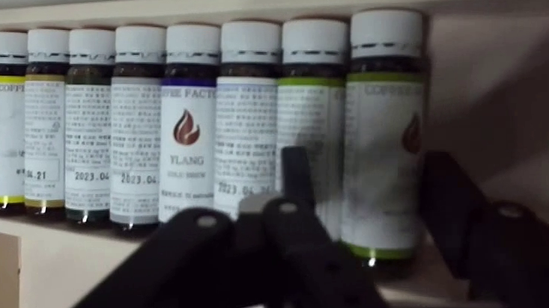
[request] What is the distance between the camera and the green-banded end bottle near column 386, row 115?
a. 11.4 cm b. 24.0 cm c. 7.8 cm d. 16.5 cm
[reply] d
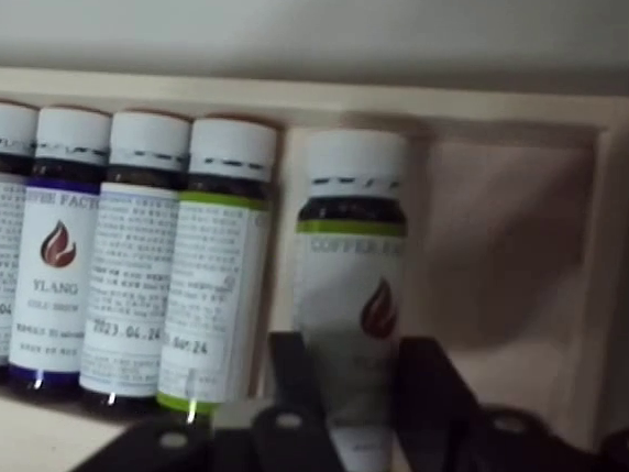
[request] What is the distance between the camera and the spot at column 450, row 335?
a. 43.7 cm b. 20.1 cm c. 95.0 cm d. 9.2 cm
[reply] b
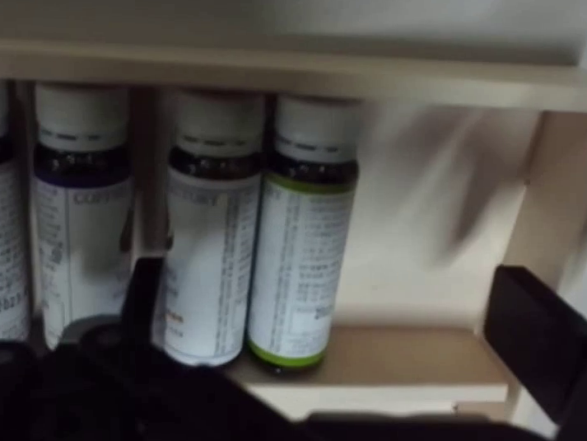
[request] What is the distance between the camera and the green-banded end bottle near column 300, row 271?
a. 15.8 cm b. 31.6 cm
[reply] a
